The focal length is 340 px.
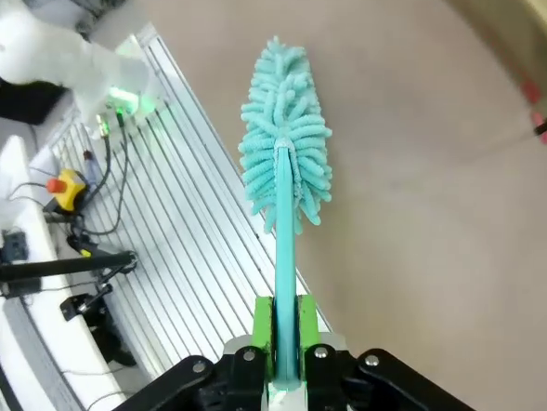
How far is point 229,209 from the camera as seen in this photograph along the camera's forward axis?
2.089 ft

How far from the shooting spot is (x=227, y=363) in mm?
105

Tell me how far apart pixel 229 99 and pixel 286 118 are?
291 millimetres

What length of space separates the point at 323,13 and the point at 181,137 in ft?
1.250

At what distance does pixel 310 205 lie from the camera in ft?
0.748

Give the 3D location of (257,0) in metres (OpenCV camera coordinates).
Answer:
(-0.024, -0.340, 0.485)

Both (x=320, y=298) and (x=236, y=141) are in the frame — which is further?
(x=236, y=141)

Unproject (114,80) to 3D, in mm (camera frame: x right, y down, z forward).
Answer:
(-334, -268, 624)

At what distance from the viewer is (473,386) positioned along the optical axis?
1.208ft

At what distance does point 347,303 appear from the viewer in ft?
1.417

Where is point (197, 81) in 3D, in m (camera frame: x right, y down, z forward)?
(-0.122, -0.202, 0.511)

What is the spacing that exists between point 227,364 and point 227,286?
543mm

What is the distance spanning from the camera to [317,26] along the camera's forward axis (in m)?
0.456

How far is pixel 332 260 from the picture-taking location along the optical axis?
1.446ft

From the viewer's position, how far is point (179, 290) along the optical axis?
0.666 metres

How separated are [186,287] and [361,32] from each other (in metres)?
0.570

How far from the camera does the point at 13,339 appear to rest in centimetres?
71.1

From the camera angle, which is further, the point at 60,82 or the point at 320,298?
the point at 60,82

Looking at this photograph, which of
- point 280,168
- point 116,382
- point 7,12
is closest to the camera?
point 280,168

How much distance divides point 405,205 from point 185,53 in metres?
0.426

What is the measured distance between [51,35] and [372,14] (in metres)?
0.517

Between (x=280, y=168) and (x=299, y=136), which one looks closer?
(x=280, y=168)

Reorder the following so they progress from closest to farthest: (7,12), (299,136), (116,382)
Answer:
(299,136), (7,12), (116,382)
